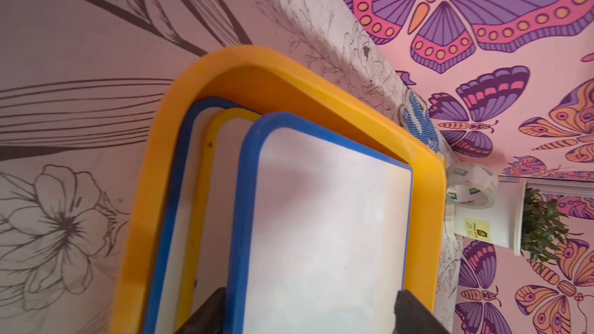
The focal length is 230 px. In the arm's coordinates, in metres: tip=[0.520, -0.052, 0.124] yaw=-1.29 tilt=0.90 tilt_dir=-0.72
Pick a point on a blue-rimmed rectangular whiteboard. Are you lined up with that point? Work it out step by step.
Blue-rimmed rectangular whiteboard: at (318, 255)
Going straight down, the gripper lands at: (285, 285)
Offset right in the picture ~ 0.026 m
Offset up in the picture ~ 0.006 m
Picture right, in the arm's axes = (cos(yaw), sin(yaw)) = (cos(-1.29), sin(-1.29)) = (0.277, -0.961)
Picture up, in the arm's axes = (-sin(yaw), cos(yaw)) = (0.961, 0.277)
Move = offset right * picture right + offset up * picture up = 0.026 * (0.277, -0.961) + 0.006 * (0.961, 0.277) = (0.013, -0.023) m
New position = tip + move = (0.520, -0.052) + (0.013, -0.023) = (0.533, -0.075) m
Length of the move = sqrt(0.013**2 + (-0.023)**2) = 0.026 m
Lined up (within 0.02 m)? 0.026 >= 0.02, so no
